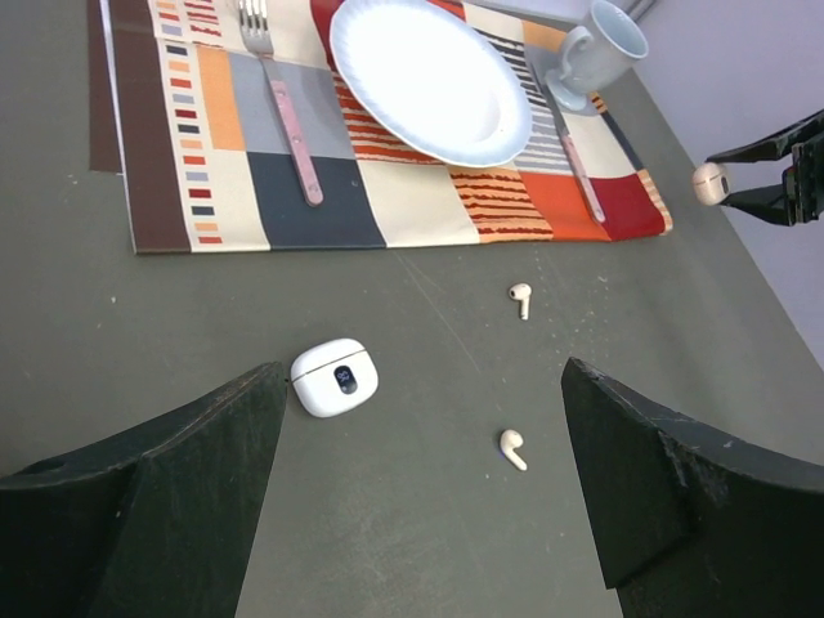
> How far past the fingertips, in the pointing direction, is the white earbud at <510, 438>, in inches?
3.4 in
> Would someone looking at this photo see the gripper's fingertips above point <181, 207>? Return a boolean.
false
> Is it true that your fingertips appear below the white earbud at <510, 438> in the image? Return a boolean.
false
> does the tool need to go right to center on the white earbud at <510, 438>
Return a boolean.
true
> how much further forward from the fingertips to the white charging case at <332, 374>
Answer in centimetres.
9.0 cm
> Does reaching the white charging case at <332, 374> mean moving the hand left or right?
left
